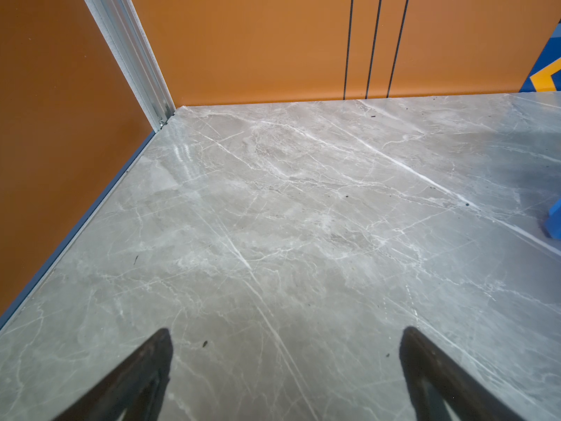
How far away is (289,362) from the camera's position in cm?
15.5

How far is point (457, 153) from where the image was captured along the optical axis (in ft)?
0.862

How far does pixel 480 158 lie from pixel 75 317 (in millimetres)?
411

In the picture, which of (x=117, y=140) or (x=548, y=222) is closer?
(x=548, y=222)

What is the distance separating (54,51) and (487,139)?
0.527m

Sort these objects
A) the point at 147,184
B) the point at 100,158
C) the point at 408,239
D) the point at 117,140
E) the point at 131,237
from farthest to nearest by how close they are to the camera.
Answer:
the point at 117,140 → the point at 100,158 → the point at 147,184 → the point at 131,237 → the point at 408,239

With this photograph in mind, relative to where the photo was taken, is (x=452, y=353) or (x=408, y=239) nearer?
(x=452, y=353)

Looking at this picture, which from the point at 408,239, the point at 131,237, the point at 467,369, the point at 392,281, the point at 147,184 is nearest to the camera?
the point at 467,369

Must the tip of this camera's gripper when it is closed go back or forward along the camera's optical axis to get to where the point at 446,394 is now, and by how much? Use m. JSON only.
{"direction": "back", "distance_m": 0.026}

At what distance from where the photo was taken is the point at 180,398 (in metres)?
0.151

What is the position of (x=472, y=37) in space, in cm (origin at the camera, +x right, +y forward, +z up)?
(27.9, 32.7, 23.5)

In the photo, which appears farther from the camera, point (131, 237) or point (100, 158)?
point (100, 158)

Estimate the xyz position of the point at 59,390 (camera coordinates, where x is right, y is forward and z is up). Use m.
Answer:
(-0.145, 0.162, -0.110)

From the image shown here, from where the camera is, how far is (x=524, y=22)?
0.307 meters

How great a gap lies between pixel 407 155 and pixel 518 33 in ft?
0.847

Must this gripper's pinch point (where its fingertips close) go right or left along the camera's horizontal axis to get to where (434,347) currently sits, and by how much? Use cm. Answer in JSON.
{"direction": "right", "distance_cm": 5.0}

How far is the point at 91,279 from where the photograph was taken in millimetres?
214

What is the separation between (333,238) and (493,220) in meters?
0.142

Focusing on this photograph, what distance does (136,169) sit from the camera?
0.313 m

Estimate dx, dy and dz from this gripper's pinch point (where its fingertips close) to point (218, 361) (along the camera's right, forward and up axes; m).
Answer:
(-0.044, 0.066, -0.045)

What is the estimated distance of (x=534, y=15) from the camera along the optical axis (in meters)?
0.300

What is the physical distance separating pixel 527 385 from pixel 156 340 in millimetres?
199

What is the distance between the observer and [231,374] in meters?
0.155

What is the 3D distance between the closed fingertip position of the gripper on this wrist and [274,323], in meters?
0.081

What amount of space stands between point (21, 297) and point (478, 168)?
0.499 metres

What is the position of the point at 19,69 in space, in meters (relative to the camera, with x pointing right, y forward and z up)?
(-0.275, 0.256, 0.139)

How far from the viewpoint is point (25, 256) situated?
0.864 ft
